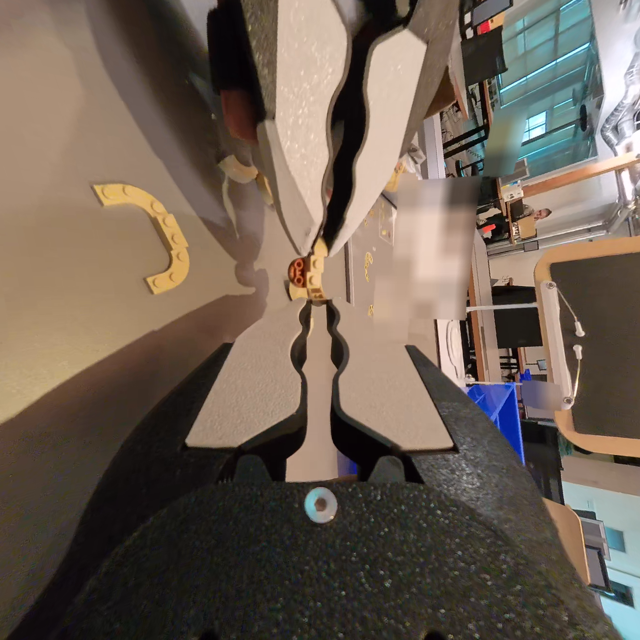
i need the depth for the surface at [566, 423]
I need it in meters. 0.43 m
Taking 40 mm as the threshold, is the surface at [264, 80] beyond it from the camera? yes
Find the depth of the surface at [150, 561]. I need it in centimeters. 4 cm
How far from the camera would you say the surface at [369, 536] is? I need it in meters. 0.05 m
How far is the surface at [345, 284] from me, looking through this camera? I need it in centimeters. 25 cm
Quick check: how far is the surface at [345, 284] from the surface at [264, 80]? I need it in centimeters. 18 cm
